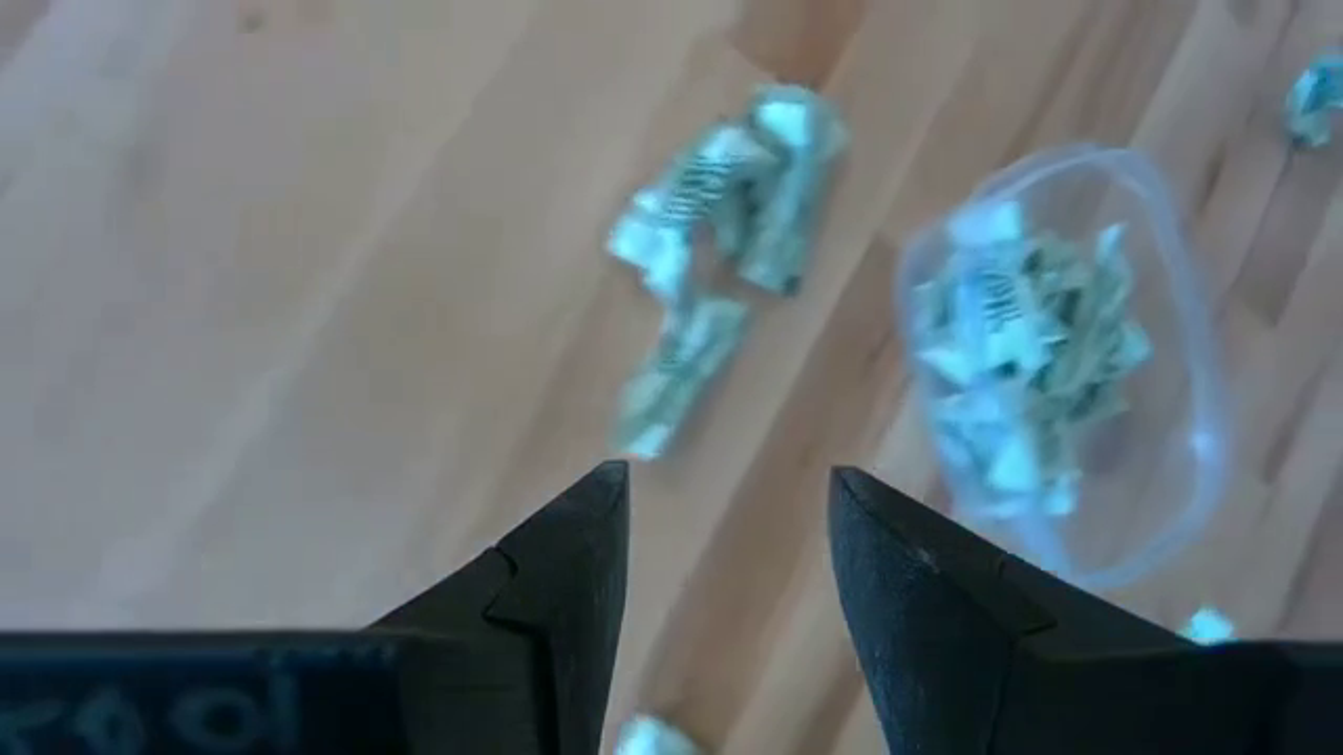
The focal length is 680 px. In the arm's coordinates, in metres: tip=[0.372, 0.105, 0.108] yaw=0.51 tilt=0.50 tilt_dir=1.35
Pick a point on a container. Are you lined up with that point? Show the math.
Container: pixel (1083, 187)
Spot straight below the gripper: (591, 452)
Gap right in the picture ≈ 0.208 m
Gap up in the picture ≈ 0.105 m
Picture right, in the arm's axes = (cos(yaw), sin(yaw)) = (cos(0.51), sin(0.51)) = (0.873, 0.488)
Picture up, in the arm's axes = (-sin(yaw), cos(yaw)) = (-0.488, 0.873)
Move = gap right * picture right + gap up * picture up = 0.208 * (0.873, 0.488) + 0.105 * (-0.488, 0.873) = (0.130, 0.193) m
Goal = tip + move = (0.372, 0.105) + (0.130, 0.193) = (0.502, 0.298) m
Distance to move = sqrt(0.130^2 + 0.193^2) = 0.233 m
Lined up (within 0.02 m)? 0.233 >= 0.02, so no
